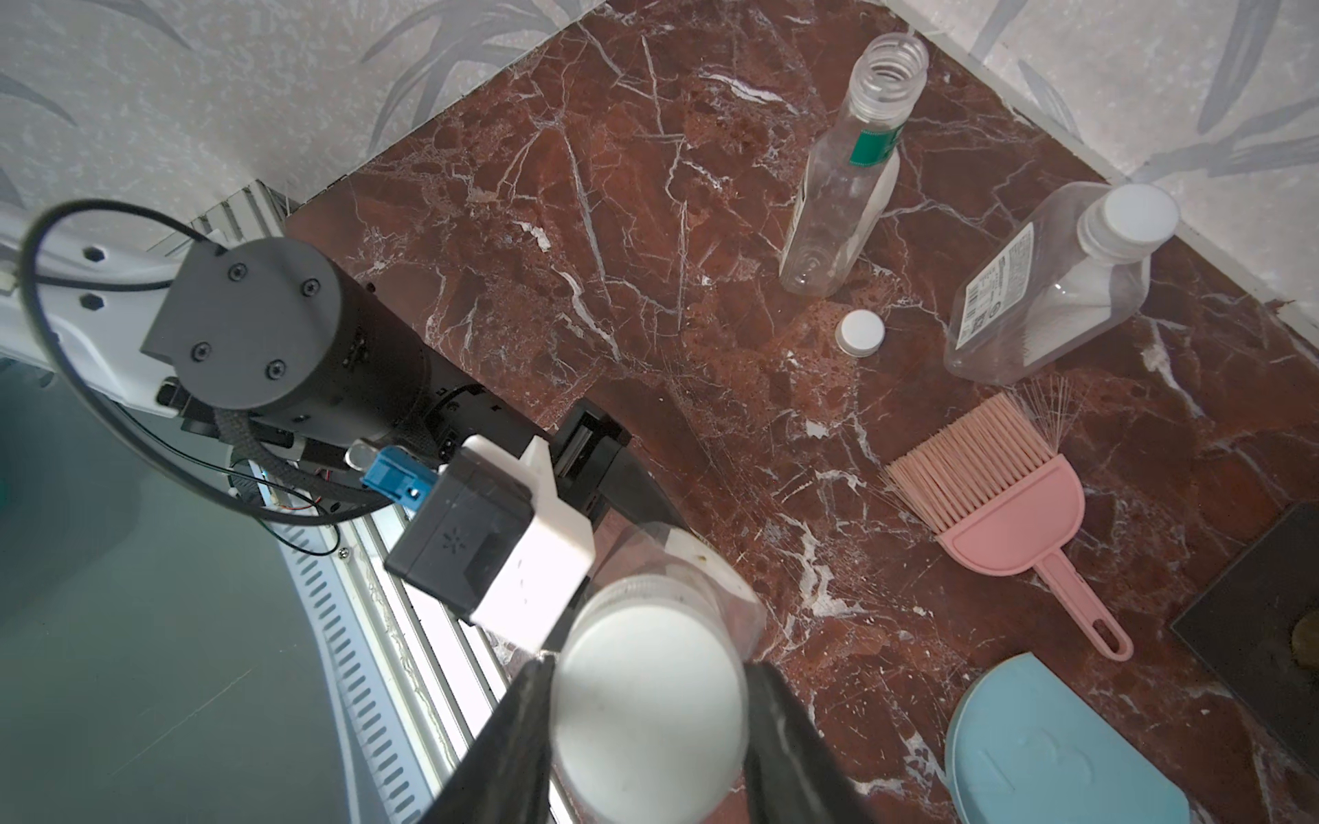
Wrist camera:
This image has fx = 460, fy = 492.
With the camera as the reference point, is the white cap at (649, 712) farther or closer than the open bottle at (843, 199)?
Closer.

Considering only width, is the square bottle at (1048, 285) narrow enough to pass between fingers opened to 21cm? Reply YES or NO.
YES.

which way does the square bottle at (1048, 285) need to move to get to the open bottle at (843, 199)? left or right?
Left.

